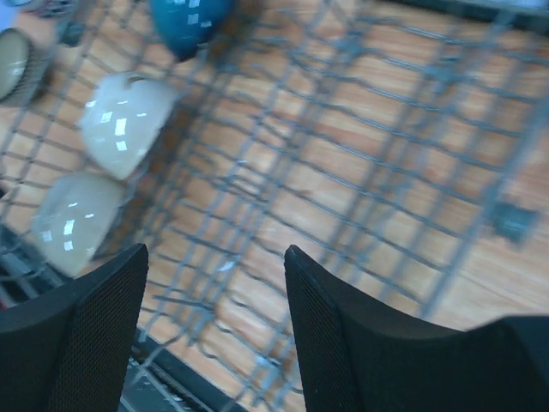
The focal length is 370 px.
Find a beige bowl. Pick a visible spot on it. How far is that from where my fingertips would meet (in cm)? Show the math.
Where the fingertips would meet: pixel (215, 252), depth ~ 14.9 cm
Beige bowl: pixel (128, 109), depth ~ 34.6 cm
Forward = object depth - fingertip depth = 34.6 - 14.9 = 19.7 cm
Right of the fingertips ~ -9.0 cm
Down from the fingertips ~ -10.8 cm
Straight-line distance = sqrt(forward**2 + right**2 + down**2) = sqrt(19.7**2 + (-9.0)**2 + (-10.8)**2) = 24.2 cm
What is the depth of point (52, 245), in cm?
36.0
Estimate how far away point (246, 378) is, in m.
0.341
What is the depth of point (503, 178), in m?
0.279
